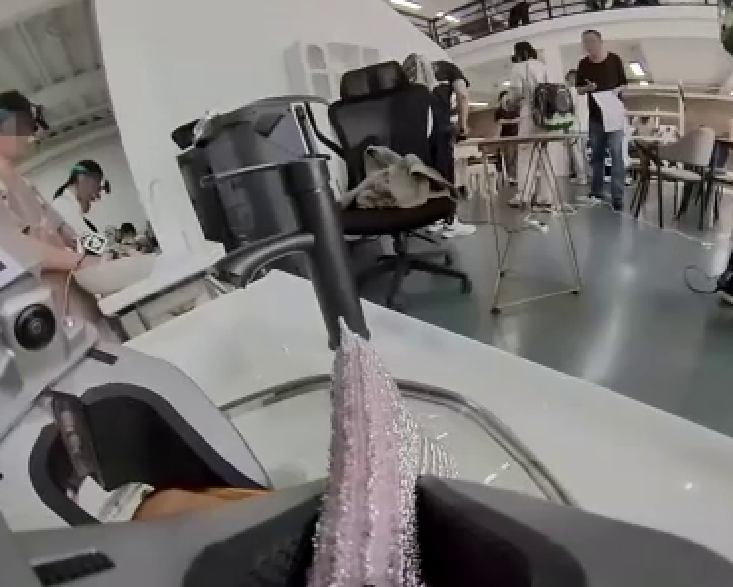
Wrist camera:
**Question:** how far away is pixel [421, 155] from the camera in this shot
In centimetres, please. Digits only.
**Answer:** 132.1

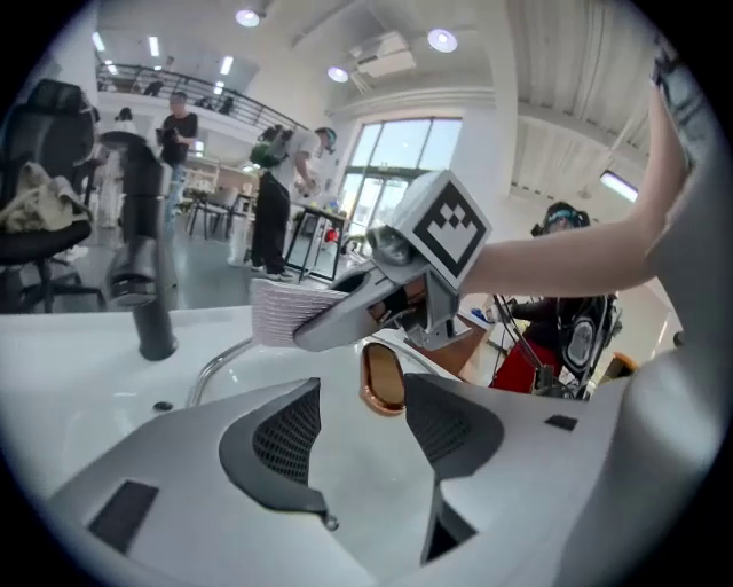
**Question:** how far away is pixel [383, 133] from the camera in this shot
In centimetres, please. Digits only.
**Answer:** 391.0

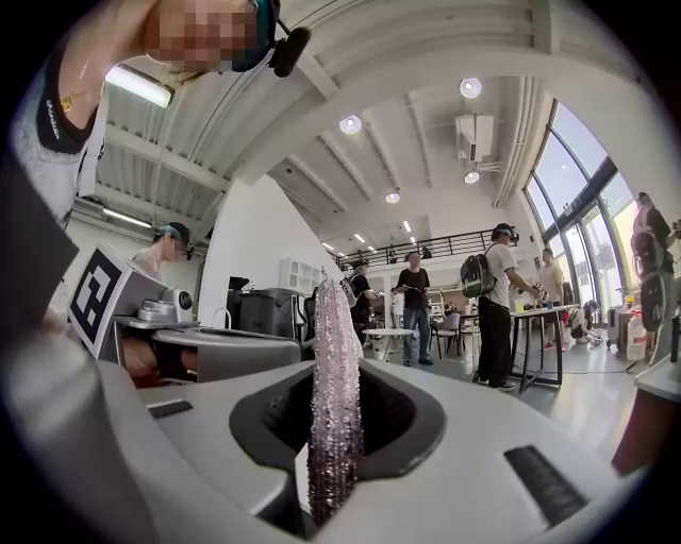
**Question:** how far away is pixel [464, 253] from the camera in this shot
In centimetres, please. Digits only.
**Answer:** 462.1

